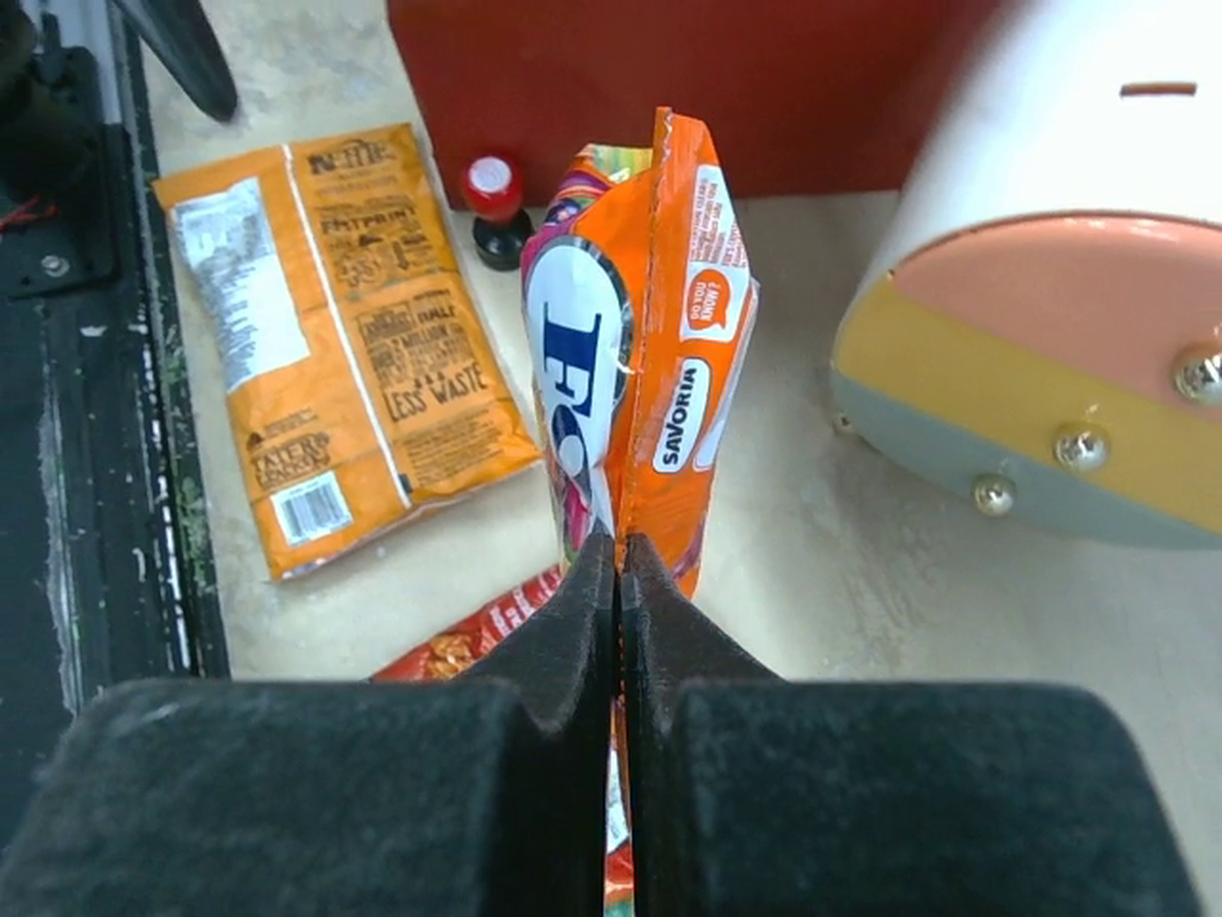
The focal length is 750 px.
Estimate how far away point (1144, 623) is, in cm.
44.0
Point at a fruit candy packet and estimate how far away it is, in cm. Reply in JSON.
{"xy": [638, 287], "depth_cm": 12.9}
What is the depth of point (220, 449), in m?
0.47
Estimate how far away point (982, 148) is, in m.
0.29
